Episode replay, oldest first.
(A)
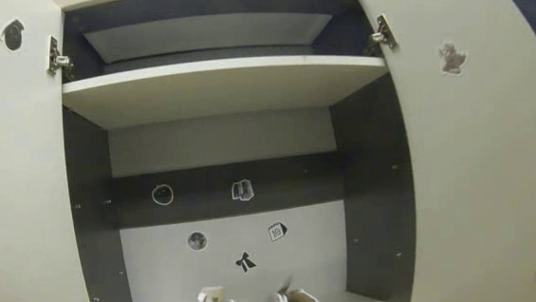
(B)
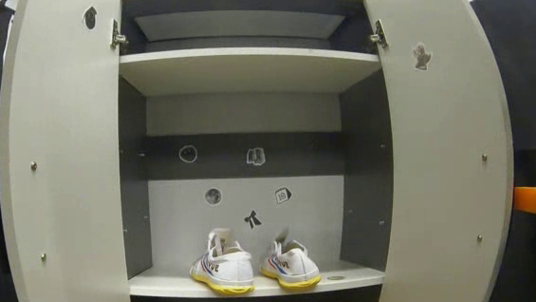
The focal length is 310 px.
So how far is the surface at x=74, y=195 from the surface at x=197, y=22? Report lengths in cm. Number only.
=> 51.5
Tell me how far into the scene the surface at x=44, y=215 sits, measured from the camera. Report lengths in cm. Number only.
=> 21.6
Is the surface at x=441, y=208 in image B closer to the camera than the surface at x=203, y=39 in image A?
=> yes
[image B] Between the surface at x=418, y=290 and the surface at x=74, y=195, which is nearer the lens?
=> surface at x=74, y=195
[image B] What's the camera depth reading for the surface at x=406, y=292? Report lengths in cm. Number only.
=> 39.4
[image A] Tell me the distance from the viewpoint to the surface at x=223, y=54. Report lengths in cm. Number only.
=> 63.0
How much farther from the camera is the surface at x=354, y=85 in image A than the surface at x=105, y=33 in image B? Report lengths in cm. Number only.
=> 13.7
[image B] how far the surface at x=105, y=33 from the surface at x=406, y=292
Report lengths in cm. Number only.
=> 64.4
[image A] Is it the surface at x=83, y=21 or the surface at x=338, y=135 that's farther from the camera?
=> surface at x=338, y=135
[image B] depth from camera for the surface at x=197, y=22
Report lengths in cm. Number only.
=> 61.6
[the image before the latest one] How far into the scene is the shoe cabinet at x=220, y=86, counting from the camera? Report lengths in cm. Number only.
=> 44.6
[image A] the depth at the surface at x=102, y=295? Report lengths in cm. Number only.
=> 36.5
